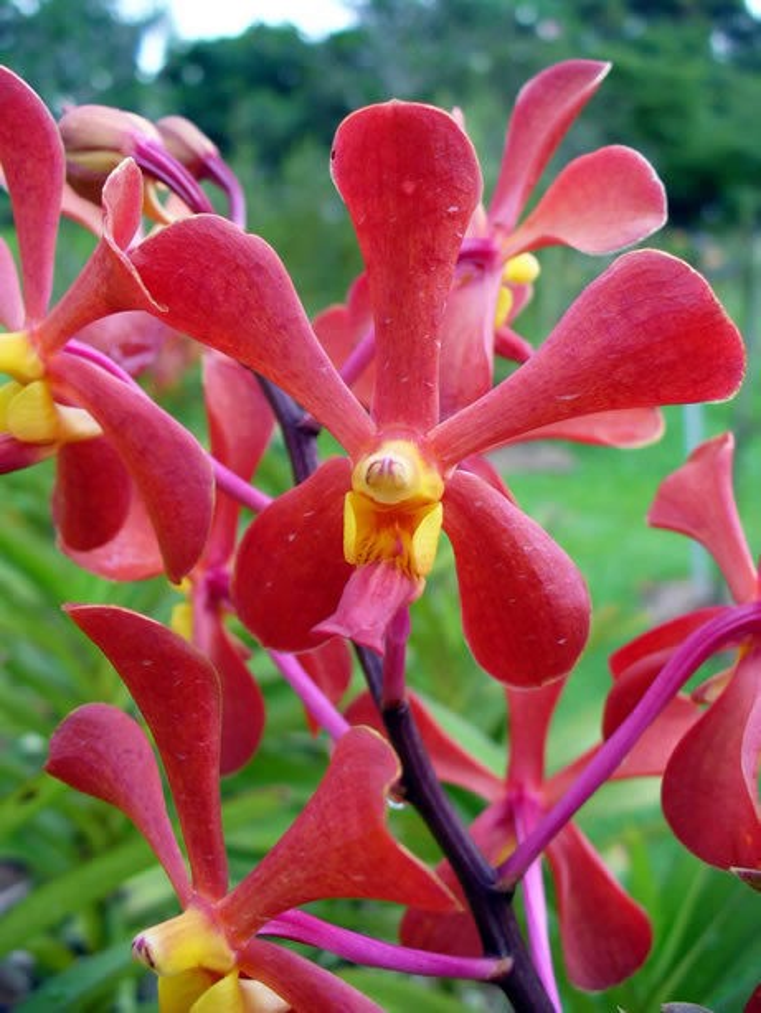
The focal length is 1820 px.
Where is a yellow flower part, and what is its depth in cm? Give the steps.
Position in the image: (393, 508)
Endpoints: (393, 563), (397, 439)
Span in pixels = sqrt((397 - 393)^2 + (563 - 439)^2) = 124 px
Physical span: about 1.3 cm
Distance from the camera = focal length * physical span / span in pixels = 1820 * 1.3 / 124 = 19.1 cm
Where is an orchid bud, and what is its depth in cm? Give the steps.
Position in the image: (99, 144)
Endpoints: (66, 177), (131, 113)
Span in pixels = sqrt((131 - 66)^2 + (177 - 113)^2) = 91 px
Physical span: about 1.1 cm
Distance from the camera = focal length * physical span / span in pixels = 1820 * 1.1 / 91 = 22.0 cm
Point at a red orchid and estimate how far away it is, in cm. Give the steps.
Position in the image: (400, 439)
Endpoints: (355, 113), (499, 677)
Span in pixels = sqrt((499 - 355)^2 + (677 - 113)^2) = 582 px
Physical span: about 5.9 cm
Distance from the camera = focal length * physical span / span in pixels = 1820 * 5.9 / 582 = 18.5 cm
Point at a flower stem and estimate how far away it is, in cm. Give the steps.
Position in the image: (380, 951)
Endpoints: (268, 924), (502, 974)
Span in pixels = sqrt((502 - 268)^2 + (974 - 924)^2) = 239 px
Physical span: about 2.5 cm
Distance from the camera = focal length * physical span / span in pixels = 1820 * 2.5 / 239 = 19.0 cm
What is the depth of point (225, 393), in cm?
23.6
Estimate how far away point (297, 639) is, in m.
0.198
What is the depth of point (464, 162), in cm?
17.7
